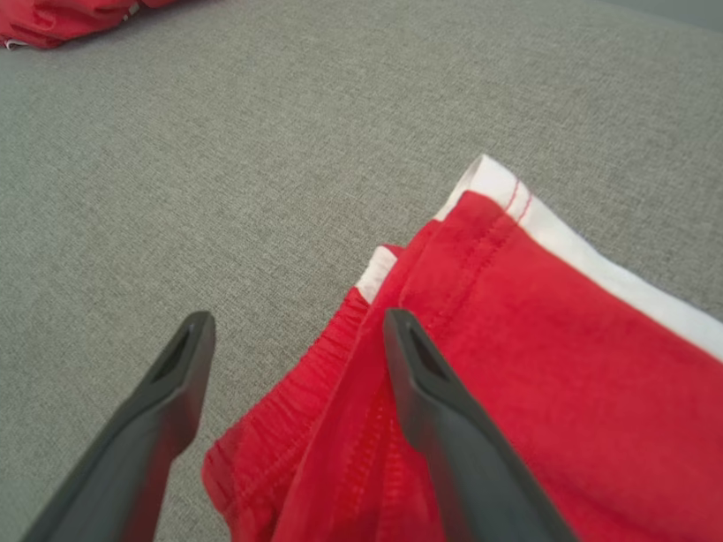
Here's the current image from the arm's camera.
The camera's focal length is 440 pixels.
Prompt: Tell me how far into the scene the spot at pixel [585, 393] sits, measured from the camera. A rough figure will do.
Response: ~15 centimeters

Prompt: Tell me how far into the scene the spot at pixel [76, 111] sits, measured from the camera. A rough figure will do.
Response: ~24 centimeters

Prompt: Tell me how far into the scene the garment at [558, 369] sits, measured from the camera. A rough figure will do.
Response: ~16 centimeters

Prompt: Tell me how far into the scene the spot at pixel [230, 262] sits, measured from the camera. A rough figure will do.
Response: ~18 centimeters

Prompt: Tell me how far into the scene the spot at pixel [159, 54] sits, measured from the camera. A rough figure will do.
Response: ~26 centimeters

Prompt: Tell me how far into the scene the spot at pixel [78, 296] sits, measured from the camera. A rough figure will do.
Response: ~18 centimeters

